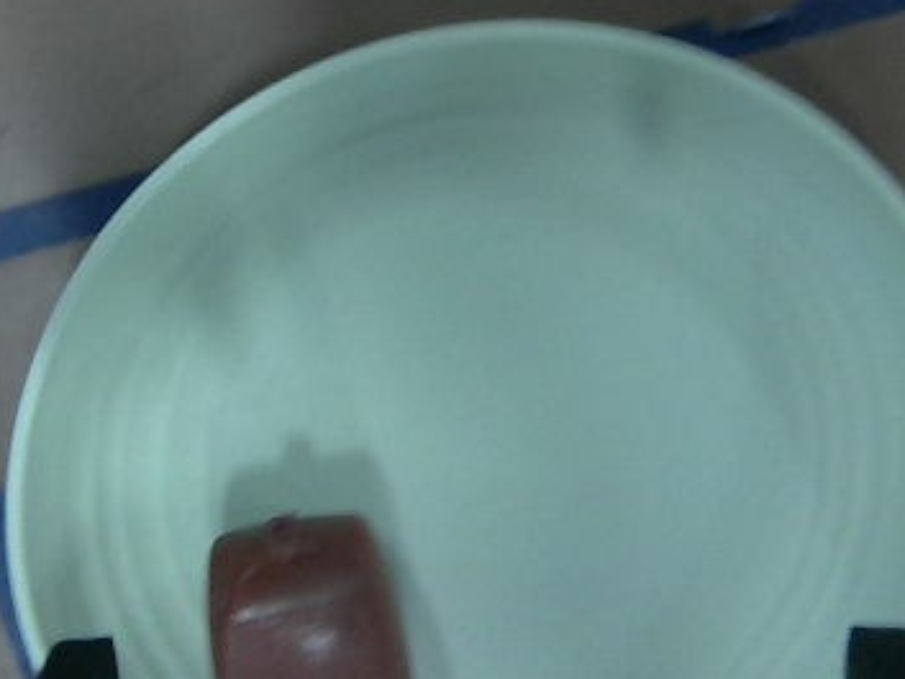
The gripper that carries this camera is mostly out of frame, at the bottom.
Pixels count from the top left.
1. Is the pointing axis of your fingers within 3 centimetres of the plate located at (547, 298)? Write 1 for yes and 0 for no.
0
2. Does the TCP fall short of the plate located at (547, 298) after 20 centimetres along its heading? Write 1 for yes and 0 for no.
0
